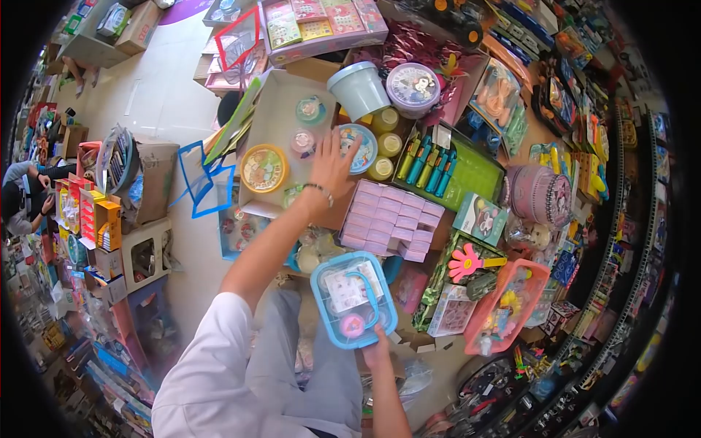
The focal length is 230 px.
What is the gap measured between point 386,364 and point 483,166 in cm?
71.8

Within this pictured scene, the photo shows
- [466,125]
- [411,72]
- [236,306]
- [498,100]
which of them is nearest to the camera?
[236,306]

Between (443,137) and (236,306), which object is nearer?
(236,306)

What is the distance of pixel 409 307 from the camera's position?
84.2cm

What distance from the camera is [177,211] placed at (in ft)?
3.46

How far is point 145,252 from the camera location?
37.61 inches

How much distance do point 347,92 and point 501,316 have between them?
0.95 meters

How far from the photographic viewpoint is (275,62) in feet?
1.36

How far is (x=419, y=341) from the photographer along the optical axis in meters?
1.32

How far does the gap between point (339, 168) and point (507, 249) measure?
70.5cm

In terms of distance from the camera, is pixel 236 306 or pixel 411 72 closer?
pixel 236 306

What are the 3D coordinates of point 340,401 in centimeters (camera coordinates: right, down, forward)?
(-0.2, 51.4, 46.6)

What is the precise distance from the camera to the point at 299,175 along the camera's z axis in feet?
2.14

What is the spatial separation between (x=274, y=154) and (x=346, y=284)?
0.38 metres

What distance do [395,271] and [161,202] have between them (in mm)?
1257

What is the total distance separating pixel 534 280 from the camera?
0.75 m

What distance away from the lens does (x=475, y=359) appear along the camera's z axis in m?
1.50

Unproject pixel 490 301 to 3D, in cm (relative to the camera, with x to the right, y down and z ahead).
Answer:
(58.6, 33.6, 69.2)

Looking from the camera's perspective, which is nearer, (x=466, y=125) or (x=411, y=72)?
(x=411, y=72)

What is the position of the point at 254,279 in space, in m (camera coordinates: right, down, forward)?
(-0.143, 0.104, 0.339)

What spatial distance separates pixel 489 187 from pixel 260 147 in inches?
30.16

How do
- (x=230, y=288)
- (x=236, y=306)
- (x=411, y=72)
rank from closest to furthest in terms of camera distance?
(x=236, y=306) → (x=230, y=288) → (x=411, y=72)

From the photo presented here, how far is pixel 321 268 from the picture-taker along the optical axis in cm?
56.1
